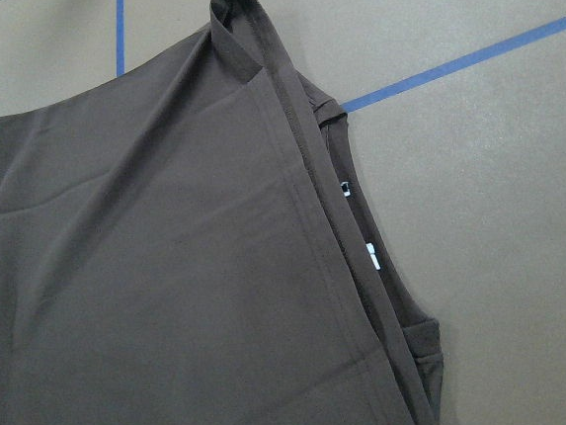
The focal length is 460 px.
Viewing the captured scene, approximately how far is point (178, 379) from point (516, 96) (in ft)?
0.999

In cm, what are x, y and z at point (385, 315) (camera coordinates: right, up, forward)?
(6.4, -6.5, 28.4)

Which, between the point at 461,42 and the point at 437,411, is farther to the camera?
the point at 461,42

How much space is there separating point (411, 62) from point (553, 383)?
24.0 centimetres

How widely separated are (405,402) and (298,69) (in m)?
0.273

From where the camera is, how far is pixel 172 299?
1.148 feet

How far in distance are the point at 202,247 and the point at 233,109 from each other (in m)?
0.128

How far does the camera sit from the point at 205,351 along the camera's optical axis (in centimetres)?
32.3

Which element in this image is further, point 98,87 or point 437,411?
point 98,87

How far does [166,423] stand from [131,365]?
0.053 m

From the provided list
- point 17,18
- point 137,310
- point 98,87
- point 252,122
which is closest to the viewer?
point 137,310

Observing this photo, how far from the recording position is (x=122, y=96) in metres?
0.467

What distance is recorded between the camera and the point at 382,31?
1.223 ft

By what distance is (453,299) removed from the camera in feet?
0.899

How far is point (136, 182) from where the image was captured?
0.411m

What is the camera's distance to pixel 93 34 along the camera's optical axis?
1.741ft

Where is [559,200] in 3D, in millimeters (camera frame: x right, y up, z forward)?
(167, 7, 272)

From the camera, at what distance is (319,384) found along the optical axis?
0.932ft

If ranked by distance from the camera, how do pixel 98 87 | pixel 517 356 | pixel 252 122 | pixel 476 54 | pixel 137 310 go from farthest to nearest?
pixel 98 87 > pixel 252 122 > pixel 137 310 > pixel 476 54 > pixel 517 356

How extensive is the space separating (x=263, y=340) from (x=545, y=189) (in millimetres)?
205

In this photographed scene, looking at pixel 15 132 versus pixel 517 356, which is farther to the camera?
pixel 15 132

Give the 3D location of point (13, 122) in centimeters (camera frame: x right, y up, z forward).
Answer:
(-30.4, 10.2, 52.1)

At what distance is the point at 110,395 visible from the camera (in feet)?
1.110
